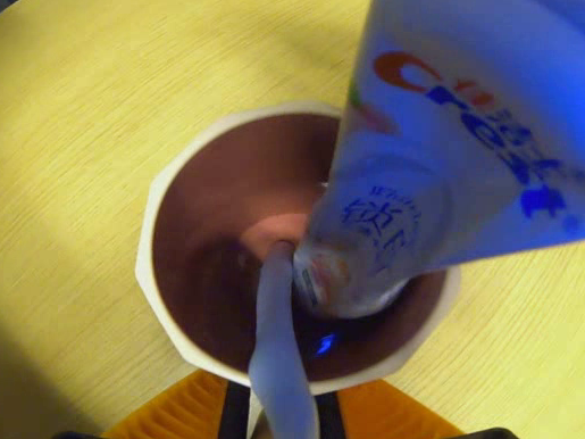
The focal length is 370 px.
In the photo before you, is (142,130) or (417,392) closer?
(417,392)

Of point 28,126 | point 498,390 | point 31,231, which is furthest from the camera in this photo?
point 28,126

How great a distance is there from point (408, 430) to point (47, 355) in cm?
20.0

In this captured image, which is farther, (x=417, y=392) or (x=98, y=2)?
(x=98, y=2)

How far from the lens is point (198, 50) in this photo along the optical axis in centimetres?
23.3

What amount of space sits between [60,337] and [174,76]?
0.206 metres

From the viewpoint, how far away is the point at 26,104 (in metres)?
0.224

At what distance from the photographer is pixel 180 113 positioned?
21.6 centimetres

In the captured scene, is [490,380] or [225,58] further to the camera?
[225,58]

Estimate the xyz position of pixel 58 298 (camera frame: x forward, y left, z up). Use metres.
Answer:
(0.180, 0.137, -0.055)

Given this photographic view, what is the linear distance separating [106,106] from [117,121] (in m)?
0.020

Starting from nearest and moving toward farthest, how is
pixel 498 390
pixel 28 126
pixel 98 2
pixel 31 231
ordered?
pixel 498 390 → pixel 31 231 → pixel 28 126 → pixel 98 2

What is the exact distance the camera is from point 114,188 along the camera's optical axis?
0.201 metres

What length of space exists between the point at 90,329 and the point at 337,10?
30.7 centimetres

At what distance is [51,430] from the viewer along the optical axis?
152 millimetres

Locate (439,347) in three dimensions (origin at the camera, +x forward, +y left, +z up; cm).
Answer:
(17.2, -7.7, -7.7)

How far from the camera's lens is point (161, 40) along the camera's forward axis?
23.8 cm

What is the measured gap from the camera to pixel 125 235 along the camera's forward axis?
0.629 feet

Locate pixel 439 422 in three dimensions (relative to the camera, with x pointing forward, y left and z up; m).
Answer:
(0.082, -0.041, -0.065)

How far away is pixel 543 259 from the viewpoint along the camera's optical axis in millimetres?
185

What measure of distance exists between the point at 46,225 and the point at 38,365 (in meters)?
0.101

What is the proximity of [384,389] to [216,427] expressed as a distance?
5.3 cm

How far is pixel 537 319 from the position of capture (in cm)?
17.4
